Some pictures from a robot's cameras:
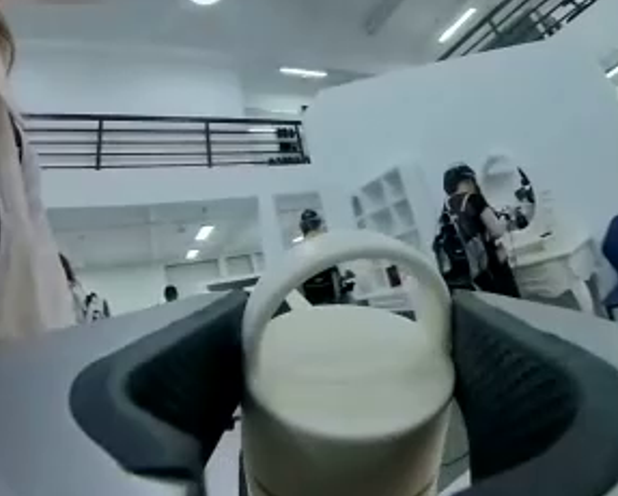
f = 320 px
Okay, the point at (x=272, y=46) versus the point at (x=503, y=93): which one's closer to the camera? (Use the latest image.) the point at (x=503, y=93)
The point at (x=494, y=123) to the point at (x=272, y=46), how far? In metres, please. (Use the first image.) 5.02 meters
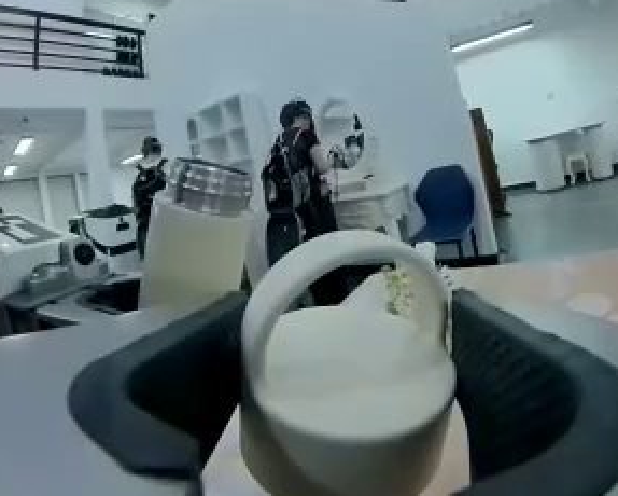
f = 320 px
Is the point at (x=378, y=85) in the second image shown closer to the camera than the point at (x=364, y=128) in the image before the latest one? yes
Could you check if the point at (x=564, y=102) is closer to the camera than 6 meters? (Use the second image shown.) yes
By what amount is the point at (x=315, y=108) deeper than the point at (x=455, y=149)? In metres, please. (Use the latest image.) 0.48 meters
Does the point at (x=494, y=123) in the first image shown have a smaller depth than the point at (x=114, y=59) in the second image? yes
